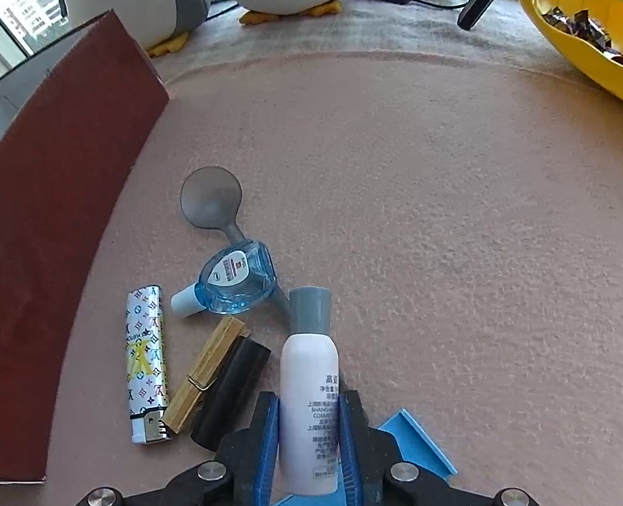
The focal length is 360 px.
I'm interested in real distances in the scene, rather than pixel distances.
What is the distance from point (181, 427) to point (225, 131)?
0.190 m

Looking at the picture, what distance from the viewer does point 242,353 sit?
0.150 metres

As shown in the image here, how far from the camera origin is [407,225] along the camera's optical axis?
0.179 meters

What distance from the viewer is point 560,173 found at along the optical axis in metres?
0.179

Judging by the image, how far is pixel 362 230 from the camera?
183 millimetres

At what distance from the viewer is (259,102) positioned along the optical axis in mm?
248

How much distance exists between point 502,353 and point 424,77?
0.638ft

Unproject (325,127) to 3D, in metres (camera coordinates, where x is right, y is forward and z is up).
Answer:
(0.009, 0.222, 0.080)

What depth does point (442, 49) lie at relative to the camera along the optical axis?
0.250m

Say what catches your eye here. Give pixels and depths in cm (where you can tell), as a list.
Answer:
- pink-covered bench (511, 282): 15.5 cm
- white bottle (308, 405): 10.7 cm
- yellow dish (617, 71)

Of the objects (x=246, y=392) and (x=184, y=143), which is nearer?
(x=246, y=392)

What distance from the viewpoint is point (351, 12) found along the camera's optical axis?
0.997 feet

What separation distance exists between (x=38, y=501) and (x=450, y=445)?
0.810ft

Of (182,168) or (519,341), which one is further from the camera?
(182,168)

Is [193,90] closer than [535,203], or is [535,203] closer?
[535,203]

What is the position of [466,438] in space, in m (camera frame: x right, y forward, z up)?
(0.066, 0.128, -0.075)

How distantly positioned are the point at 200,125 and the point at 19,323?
0.181 metres

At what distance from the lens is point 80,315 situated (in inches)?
7.63
